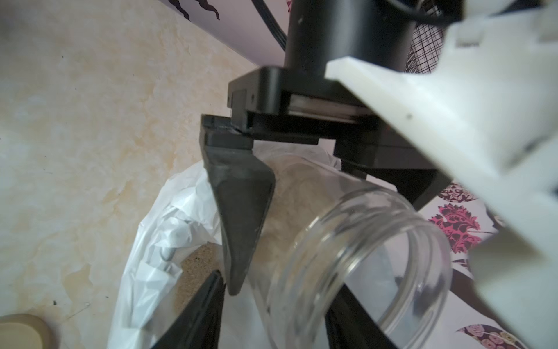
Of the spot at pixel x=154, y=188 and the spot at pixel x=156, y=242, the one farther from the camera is the spot at pixel x=154, y=188.
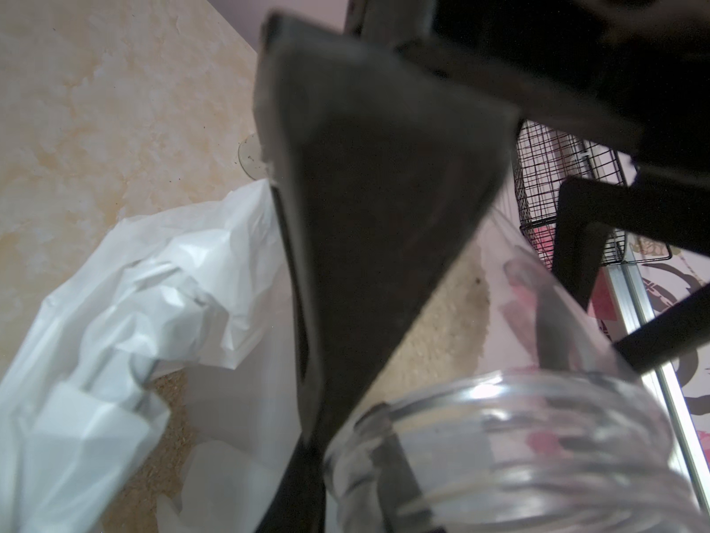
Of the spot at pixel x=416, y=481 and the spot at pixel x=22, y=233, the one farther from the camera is the spot at pixel x=22, y=233.
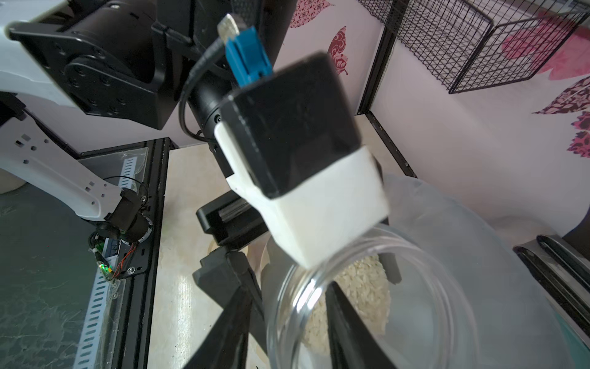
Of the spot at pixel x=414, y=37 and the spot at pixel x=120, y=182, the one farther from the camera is the spot at pixel x=120, y=182.
